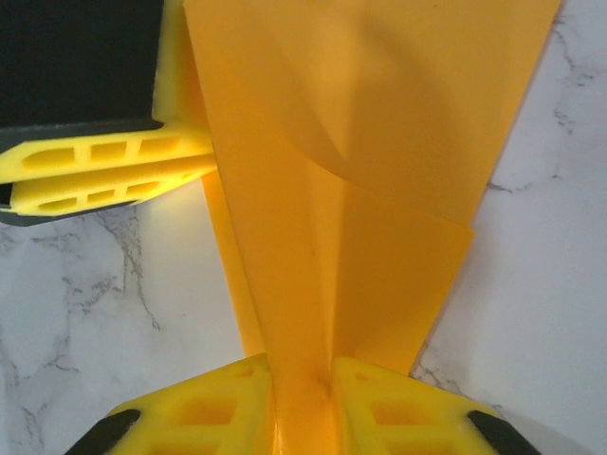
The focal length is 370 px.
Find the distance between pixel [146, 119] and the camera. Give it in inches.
3.0 inches.
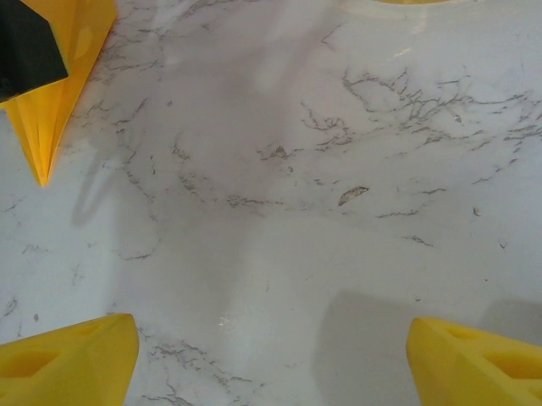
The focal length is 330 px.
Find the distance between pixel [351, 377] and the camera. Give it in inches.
5.2 inches.
